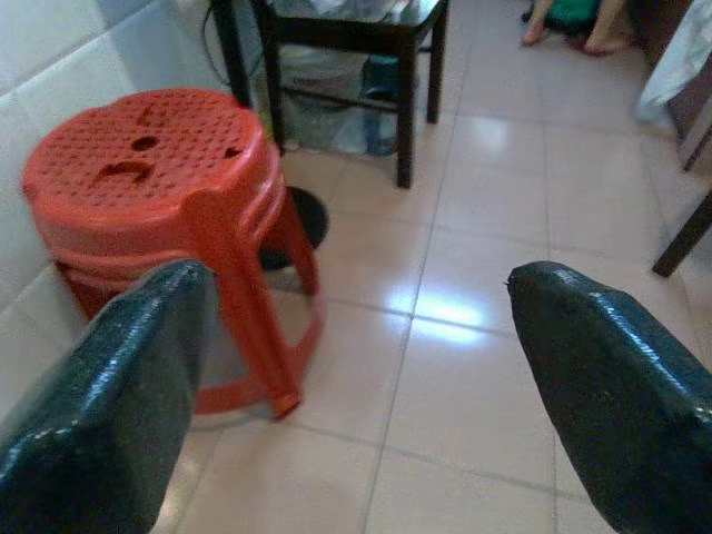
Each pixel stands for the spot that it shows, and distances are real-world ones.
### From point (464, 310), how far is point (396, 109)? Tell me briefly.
Roughly 465 millimetres.

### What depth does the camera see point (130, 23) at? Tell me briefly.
761 millimetres or so.

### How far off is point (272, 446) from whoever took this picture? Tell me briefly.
Roughly 777 millimetres.

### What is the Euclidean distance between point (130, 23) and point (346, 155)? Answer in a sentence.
The distance is about 616 millimetres.

